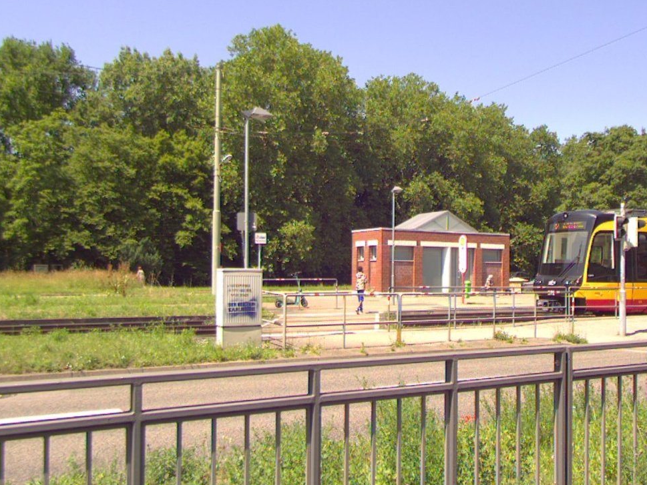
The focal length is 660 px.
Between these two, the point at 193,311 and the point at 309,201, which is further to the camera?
the point at 309,201

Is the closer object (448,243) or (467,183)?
(448,243)

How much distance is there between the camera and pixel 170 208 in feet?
176

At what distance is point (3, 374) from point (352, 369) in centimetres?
498

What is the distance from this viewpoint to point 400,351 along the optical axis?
12.5m

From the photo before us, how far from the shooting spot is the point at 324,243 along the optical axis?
61.4 meters

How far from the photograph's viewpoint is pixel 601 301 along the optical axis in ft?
66.2

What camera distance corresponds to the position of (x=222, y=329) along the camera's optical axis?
11619 millimetres

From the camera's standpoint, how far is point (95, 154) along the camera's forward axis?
51.7 meters

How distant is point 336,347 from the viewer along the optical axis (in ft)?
40.2

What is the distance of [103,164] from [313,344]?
46580 mm

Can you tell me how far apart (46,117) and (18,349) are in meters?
54.5

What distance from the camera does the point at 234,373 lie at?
9986mm

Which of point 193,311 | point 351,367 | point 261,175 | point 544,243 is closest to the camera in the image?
point 351,367

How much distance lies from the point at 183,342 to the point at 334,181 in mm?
49477

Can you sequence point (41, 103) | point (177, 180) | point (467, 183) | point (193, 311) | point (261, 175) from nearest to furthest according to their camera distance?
point (193, 311), point (177, 180), point (261, 175), point (41, 103), point (467, 183)

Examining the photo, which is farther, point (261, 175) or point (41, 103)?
point (41, 103)

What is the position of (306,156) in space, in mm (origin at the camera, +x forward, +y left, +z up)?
(59544, 1462, 7403)

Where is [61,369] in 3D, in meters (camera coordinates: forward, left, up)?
(9.84, 3.82, -1.80)

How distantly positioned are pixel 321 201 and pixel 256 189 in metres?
7.57

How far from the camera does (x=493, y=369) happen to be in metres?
10.1

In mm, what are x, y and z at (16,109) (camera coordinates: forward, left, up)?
(62889, 28195, 11741)

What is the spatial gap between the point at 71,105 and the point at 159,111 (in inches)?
308
